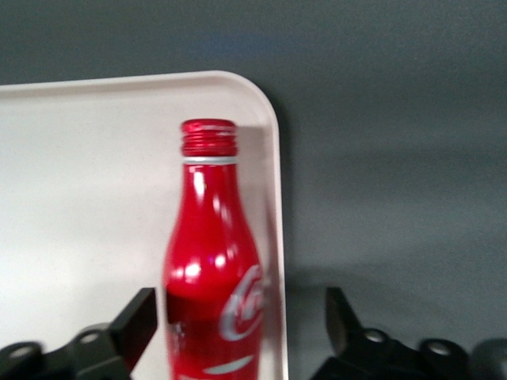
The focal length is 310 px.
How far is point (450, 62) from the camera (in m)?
0.171
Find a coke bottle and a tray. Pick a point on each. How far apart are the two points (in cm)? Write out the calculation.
Coke bottle: at (211, 265), depth ≈ 13.6 cm
Tray: at (90, 158), depth ≈ 18.7 cm
Gap across the image ≈ 9.8 cm
Depth gap = 18.7 − 13.6 = 5.1 cm
Total distance = √(gap across the image² + depth gap²) = √(9.8² + 5.1²) = 11.0 cm
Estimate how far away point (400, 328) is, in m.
0.187
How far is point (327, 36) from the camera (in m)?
0.173
